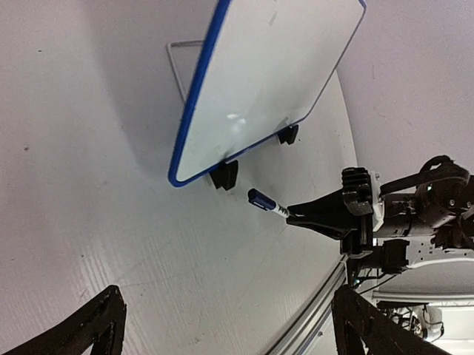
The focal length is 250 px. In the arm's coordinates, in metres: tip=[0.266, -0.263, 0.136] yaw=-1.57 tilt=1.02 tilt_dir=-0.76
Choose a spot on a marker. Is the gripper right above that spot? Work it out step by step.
Marker: at (257, 199)
Spot straight below the gripper: (109, 261)
Error right in the picture ≈ 0.140 m
Error up in the picture ≈ 0.062 m
Picture right, in the arm's axes = (cos(yaw), sin(yaw)) = (cos(-1.57), sin(-1.57)) = (0.001, -1.000)
Picture up, in the arm's axes = (-sin(yaw), cos(yaw)) = (1.000, 0.001)
Move = error right * picture right + error up * picture up = 0.140 * (0.001, -1.000) + 0.062 * (1.000, 0.001) = (0.062, -0.140) m
New position = tip + move = (0.266, -0.263) + (0.062, -0.140) = (0.328, -0.403) m
Length of the move = sqrt(0.062^2 + (-0.140)^2) = 0.153 m
Lined up (within 0.02 m)? 0.153 >= 0.02, so no
